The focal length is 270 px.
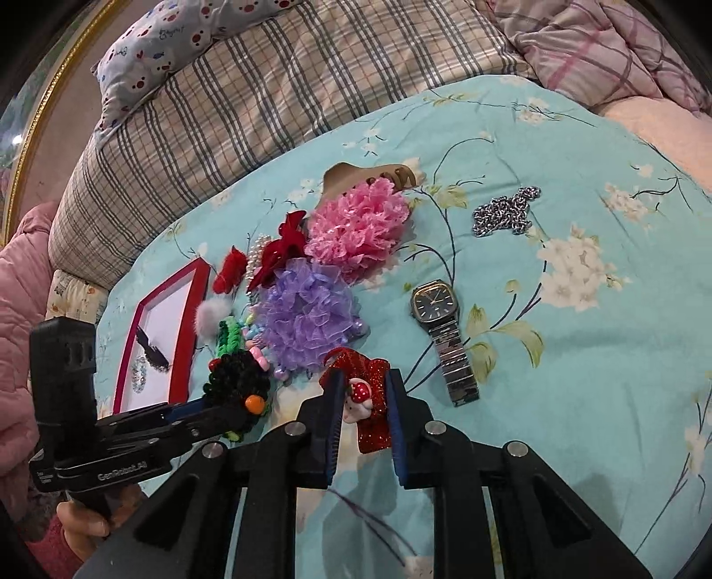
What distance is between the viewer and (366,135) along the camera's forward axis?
338 millimetres

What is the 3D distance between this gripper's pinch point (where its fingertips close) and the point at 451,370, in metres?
0.047

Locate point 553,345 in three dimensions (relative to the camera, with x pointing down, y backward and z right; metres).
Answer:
(0.021, -0.117, 0.101)

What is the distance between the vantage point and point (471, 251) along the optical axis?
17.9 centimetres

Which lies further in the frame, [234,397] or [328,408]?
[234,397]

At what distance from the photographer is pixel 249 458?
0.066 m

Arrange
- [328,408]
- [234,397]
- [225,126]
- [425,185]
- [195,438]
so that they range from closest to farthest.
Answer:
[328,408] < [195,438] < [234,397] < [425,185] < [225,126]

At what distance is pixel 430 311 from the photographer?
17.0cm

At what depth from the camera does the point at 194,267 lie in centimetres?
39.7

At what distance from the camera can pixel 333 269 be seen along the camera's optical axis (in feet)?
0.607

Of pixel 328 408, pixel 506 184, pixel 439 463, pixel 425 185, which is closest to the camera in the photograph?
pixel 439 463

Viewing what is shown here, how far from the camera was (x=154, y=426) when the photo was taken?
0.155m

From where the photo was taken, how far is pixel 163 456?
0.102 m

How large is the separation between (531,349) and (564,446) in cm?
5.5

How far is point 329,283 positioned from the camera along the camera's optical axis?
175 millimetres

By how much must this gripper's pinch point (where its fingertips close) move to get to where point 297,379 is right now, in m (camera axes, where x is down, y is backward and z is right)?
(0.015, -0.054, -0.046)

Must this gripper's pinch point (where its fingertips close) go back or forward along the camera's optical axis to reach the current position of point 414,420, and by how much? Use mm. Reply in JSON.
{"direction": "back", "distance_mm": 45}

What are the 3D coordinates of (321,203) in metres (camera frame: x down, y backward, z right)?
(-0.102, -0.262, -0.041)

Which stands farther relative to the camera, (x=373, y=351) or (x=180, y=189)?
(x=180, y=189)

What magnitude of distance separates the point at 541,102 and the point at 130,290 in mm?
896

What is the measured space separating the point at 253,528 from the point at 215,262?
1.403 ft

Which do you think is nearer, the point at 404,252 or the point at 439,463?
the point at 439,463

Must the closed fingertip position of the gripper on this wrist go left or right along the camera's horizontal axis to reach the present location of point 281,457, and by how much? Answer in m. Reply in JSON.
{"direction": "left", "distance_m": 0.023}

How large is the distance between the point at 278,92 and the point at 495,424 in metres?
0.566

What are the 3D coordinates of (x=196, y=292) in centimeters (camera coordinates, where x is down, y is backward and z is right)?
(-1.8, -35.1, -24.2)

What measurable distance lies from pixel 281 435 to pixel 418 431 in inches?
1.66

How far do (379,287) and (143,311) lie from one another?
19.99 inches
